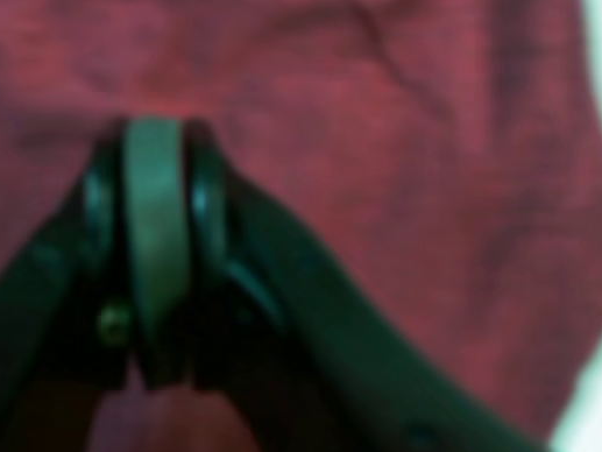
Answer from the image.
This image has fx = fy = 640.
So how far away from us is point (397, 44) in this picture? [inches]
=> 5.9in from the camera.
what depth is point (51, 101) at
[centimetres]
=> It's roughly 12.7cm from the lens.
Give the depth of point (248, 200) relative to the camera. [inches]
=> That's 3.7in.
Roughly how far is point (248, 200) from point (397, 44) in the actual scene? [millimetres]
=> roughly 74mm
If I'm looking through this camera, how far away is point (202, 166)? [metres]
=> Point (202, 166) sits about 0.093m away.
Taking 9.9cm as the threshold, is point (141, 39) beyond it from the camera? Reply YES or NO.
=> YES
